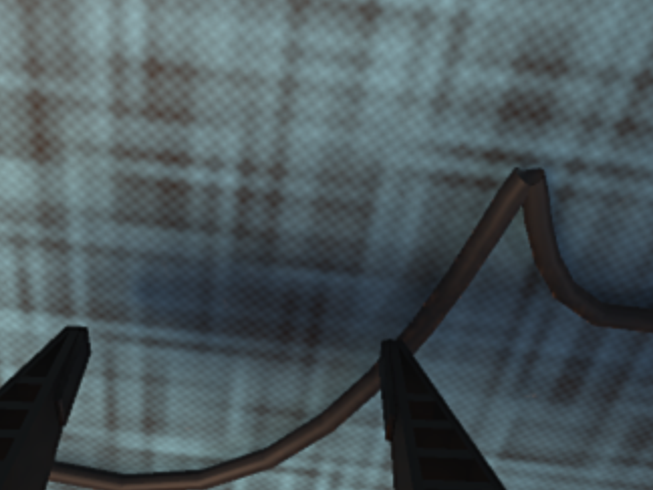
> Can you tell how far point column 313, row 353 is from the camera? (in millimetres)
Roughly 163 millimetres from the viewpoint.
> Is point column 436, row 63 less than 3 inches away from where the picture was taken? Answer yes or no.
No.
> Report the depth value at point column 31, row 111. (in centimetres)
I'd say 13.0 centimetres.
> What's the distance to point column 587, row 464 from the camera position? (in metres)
Point column 587, row 464 sits about 0.182 metres away.
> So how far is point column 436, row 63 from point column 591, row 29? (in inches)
Around 0.9 inches.
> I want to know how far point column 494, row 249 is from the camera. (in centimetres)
About 14.6 centimetres from the camera.
